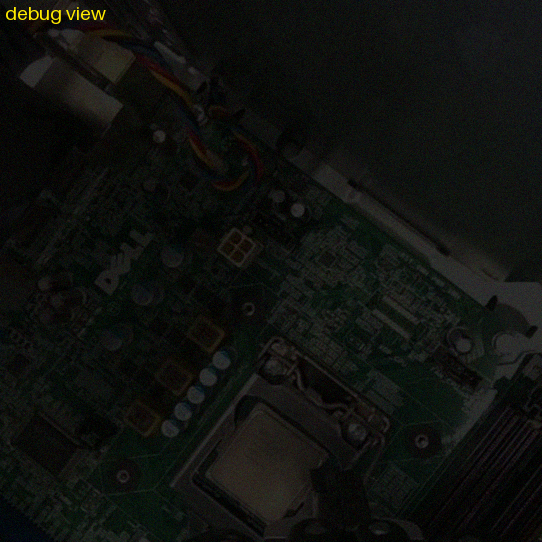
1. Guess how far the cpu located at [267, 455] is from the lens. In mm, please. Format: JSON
{"value_mm": 176}
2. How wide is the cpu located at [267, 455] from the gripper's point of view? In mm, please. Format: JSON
{"value_mm": 30}
